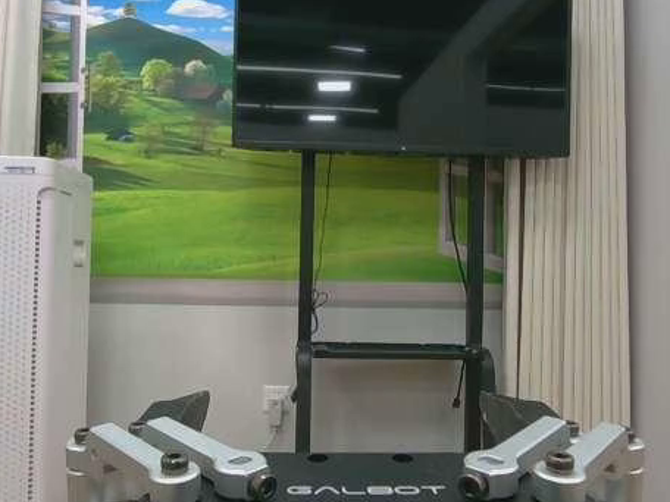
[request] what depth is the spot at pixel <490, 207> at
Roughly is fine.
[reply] 1.9 meters.
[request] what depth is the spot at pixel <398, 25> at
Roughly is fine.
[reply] 1.6 meters.
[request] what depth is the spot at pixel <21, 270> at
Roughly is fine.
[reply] 1.3 meters.
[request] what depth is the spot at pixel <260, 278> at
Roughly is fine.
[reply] 1.8 meters.
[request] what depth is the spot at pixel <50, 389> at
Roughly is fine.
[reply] 1.3 meters.
